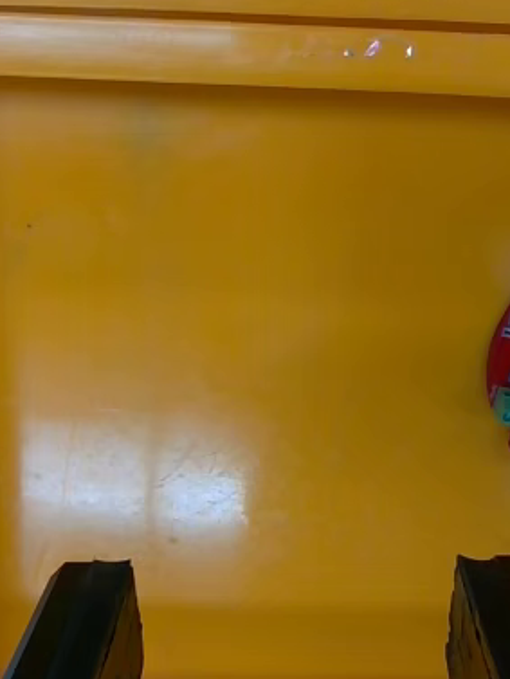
Depth reading at point x=386, y=222? Report lengths in centimeters. Just the number.
25.0

How far away does point x=44, y=227 sit from the point where this was shot? Report lengths in centimeters. Just the number.
25.6

Checking: how far is point x=148, y=292 from my camera right now? Report lengths in centimeters. Just the number.
26.6

closer to camera: point x=289, y=155 or point x=292, y=494?
point x=289, y=155

Is point x=314, y=224 in excess of 12 centimeters from the lens? Yes or no?
Yes.

How much distance lies between point x=289, y=155 and point x=292, y=494, point to point? Report lengths in centimeters. Just the number.
14.2

Report the point-to-point distance between point x=314, y=224 and point x=148, y=292. Report lengths in centimeters. Just the number.
6.7

